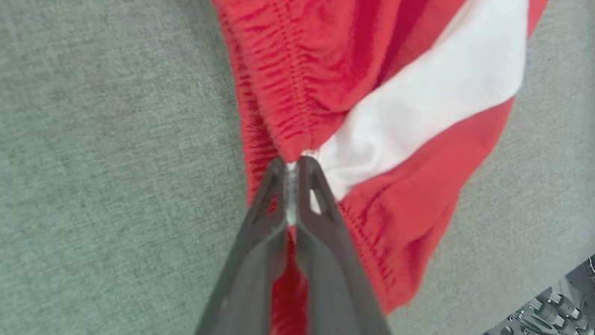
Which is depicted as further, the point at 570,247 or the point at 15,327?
the point at 570,247

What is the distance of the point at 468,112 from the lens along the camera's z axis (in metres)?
0.143

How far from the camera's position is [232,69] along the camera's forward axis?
0.386 feet

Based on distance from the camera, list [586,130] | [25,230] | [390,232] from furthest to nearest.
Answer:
[586,130], [390,232], [25,230]

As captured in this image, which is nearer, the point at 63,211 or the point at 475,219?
the point at 63,211

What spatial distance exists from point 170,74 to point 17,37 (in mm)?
42

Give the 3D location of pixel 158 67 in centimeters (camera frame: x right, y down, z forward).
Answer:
(-4.3, -3.1, 11.0)

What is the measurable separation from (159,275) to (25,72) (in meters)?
0.072

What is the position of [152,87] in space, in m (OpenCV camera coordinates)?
(-0.044, -0.025, 0.109)

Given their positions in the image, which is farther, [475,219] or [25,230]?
[475,219]

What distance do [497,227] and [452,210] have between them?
0.045 metres

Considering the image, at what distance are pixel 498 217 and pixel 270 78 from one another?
141 mm

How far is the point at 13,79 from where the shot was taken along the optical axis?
0.310 feet

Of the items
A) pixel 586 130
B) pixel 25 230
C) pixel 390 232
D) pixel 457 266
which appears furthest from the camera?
pixel 586 130

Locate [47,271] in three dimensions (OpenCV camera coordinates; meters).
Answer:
(-0.073, 0.030, 0.102)

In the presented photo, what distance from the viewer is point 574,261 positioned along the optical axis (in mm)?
219

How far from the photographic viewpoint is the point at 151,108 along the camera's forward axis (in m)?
0.110

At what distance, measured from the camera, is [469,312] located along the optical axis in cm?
18.3

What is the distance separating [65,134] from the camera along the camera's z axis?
10.1 cm

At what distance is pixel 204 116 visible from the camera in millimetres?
117

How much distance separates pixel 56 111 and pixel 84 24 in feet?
0.087

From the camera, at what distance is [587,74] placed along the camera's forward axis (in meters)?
0.205

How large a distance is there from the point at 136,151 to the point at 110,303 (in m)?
0.048
